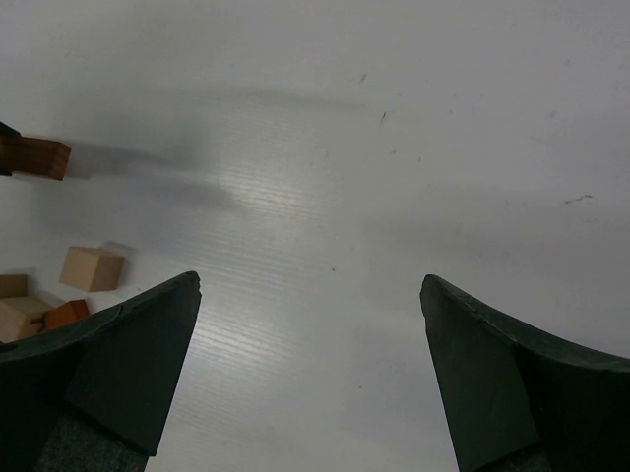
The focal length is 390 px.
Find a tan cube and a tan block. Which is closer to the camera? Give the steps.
Tan cube: at (93, 269), depth ≈ 29.5 cm
Tan block: at (14, 285), depth ≈ 32.5 cm
Comparison: 29.5 < 32.5
Closer to the camera: tan cube
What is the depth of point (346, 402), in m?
0.283
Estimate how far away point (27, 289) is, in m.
0.335
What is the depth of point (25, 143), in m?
0.302
